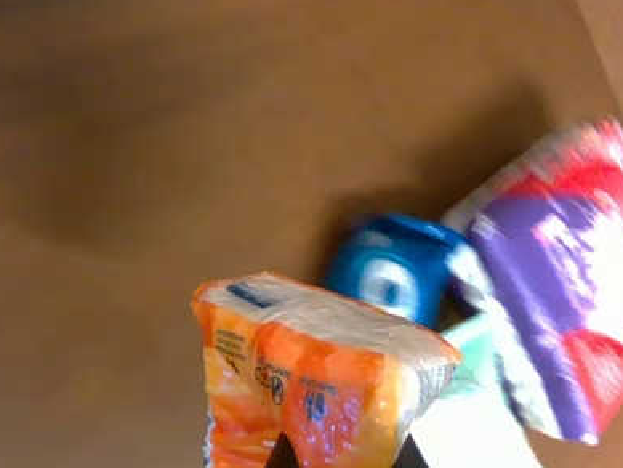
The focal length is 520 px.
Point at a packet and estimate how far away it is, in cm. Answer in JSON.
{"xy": [582, 278], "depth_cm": 25.9}
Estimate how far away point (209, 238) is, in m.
0.23
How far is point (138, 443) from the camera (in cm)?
21.2
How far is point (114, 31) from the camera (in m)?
0.21
